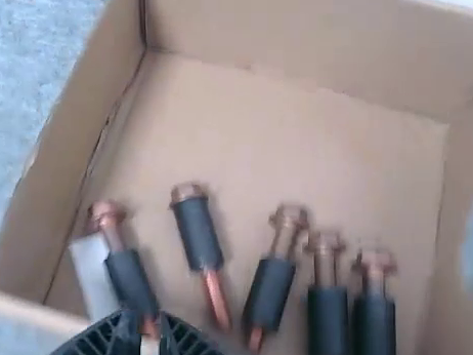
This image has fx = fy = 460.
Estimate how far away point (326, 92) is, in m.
0.266
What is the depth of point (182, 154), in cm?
25.1
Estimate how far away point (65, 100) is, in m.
0.192
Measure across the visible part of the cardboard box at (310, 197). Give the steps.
Physical span ≈ 20.3 cm
Opposite edges: (37, 144), (464, 228)
Apparent span = √((464 - 37)² + (228 - 144)²) = 435 px
